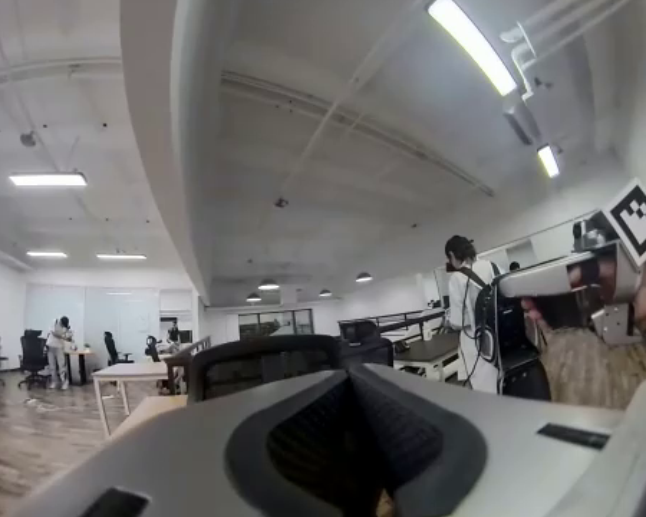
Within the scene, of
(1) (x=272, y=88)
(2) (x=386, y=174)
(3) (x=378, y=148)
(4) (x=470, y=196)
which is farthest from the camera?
(4) (x=470, y=196)

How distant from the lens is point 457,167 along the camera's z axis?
128.04 inches

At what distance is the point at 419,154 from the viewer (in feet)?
9.679

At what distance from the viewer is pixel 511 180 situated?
3598mm

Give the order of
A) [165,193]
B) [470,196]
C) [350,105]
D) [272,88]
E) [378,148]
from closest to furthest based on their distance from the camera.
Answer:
[165,193]
[272,88]
[350,105]
[378,148]
[470,196]

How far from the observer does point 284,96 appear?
1.917 m

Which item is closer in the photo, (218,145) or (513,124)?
(513,124)

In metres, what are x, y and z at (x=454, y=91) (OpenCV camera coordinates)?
(1.468, -1.947, 1.867)

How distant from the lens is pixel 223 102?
1924 mm

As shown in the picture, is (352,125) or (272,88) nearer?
(272,88)

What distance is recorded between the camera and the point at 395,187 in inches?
152.90

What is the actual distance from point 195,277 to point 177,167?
306.4 cm

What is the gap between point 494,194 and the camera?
4075 mm

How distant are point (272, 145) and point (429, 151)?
7.510 ft

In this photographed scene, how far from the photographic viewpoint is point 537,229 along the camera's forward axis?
3278mm

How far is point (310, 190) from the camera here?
3.725m

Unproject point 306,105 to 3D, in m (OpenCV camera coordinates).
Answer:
(-0.197, -1.632, 2.044)

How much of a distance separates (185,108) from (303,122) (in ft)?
5.398

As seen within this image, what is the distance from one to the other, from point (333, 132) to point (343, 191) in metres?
1.387

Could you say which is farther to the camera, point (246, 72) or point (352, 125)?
point (352, 125)

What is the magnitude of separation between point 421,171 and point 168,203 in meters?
3.710

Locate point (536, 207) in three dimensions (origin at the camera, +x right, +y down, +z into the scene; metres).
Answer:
(4.424, -1.108, 3.274)

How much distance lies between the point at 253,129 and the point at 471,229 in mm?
5014
